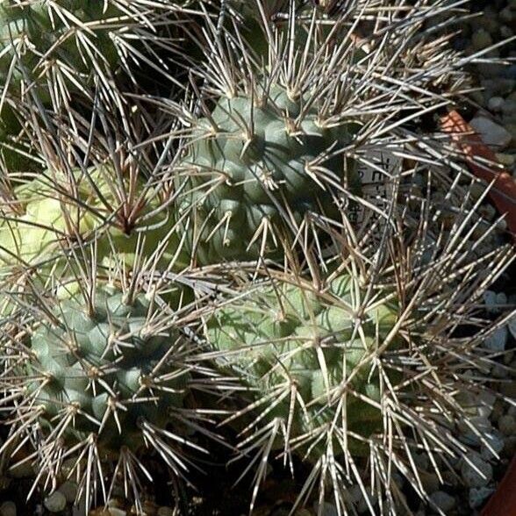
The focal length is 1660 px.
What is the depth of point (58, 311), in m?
0.477
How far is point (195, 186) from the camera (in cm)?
50.1
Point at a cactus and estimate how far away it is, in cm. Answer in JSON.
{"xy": [309, 354], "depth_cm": 48.0}
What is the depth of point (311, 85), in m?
0.490
